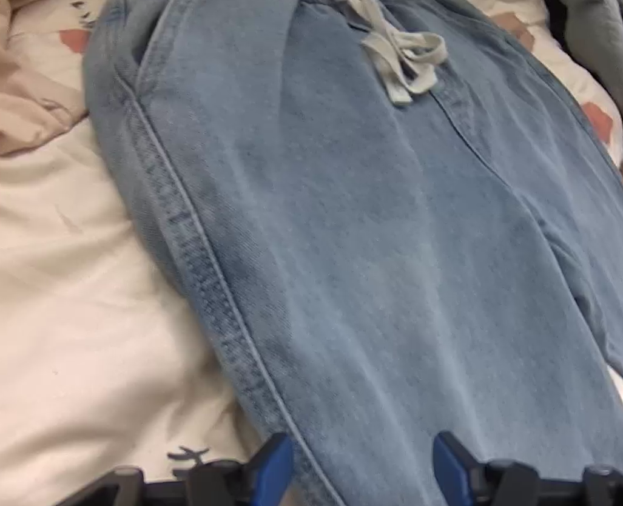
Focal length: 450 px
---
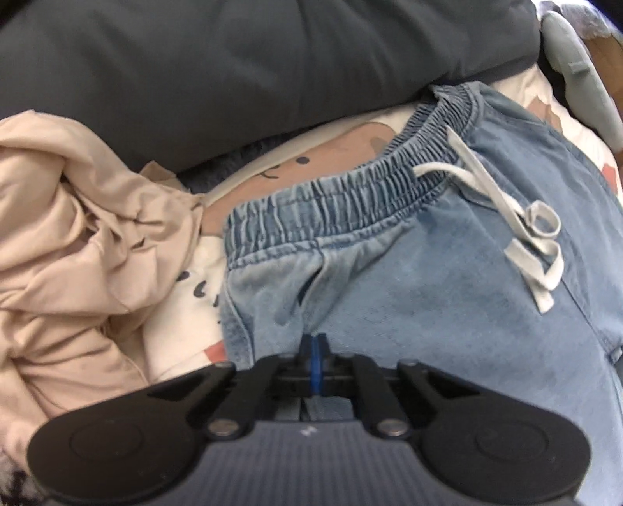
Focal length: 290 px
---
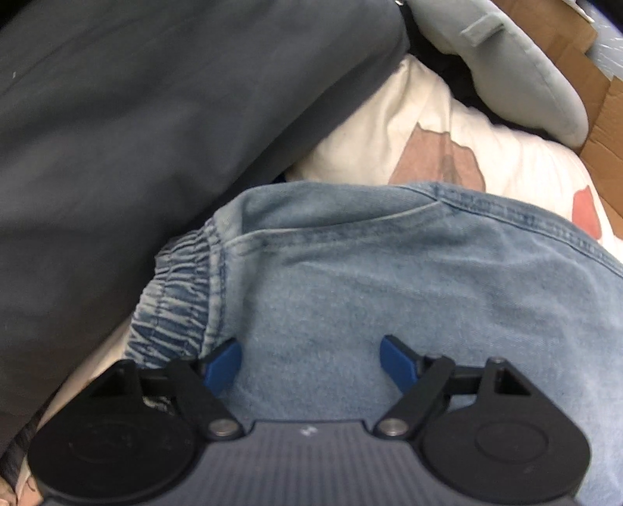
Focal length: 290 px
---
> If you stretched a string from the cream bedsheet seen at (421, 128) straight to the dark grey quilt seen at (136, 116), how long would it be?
About 18.8 cm.
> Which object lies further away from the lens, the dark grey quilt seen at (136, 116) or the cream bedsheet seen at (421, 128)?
The cream bedsheet.
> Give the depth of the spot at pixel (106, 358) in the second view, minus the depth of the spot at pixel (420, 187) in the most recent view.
-5.7 cm.
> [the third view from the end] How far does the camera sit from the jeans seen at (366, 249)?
About 23.5 cm.
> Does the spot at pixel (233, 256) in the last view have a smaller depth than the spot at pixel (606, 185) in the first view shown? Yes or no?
Yes.
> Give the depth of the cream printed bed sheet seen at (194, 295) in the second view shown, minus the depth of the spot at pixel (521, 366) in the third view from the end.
-7.6 cm.
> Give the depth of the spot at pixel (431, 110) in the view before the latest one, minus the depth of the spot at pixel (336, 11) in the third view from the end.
-10.8 cm.
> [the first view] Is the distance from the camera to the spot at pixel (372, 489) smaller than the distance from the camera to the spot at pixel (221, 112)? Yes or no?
Yes.
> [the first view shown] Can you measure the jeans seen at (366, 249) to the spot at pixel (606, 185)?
About 37.9 cm.
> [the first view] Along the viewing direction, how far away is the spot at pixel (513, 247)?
About 28.2 cm.
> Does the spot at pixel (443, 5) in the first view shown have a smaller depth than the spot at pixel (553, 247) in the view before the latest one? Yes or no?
No.
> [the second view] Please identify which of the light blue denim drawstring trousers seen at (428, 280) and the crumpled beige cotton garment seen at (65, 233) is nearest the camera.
The crumpled beige cotton garment.
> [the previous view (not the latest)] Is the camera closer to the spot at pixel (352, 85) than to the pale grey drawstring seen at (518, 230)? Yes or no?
No.
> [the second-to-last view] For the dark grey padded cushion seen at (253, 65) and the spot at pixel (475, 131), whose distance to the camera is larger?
The spot at pixel (475, 131).
